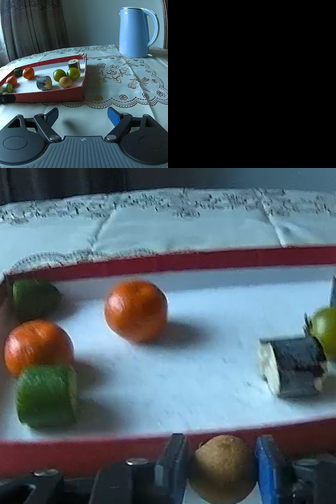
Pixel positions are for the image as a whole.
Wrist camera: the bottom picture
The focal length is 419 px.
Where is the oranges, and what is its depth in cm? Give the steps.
Pixel: (135, 311)
Endpoints: (103, 311), (167, 311)
Apparent span = 167 − 103 = 64 px
Actual span ≈ 4.3 cm
Distance = focal length × actual span / apparent span = 419 × 4.3 / 64 = 28.2 cm
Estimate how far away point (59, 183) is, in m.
1.092
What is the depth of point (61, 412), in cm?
20.6
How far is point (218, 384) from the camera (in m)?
0.256
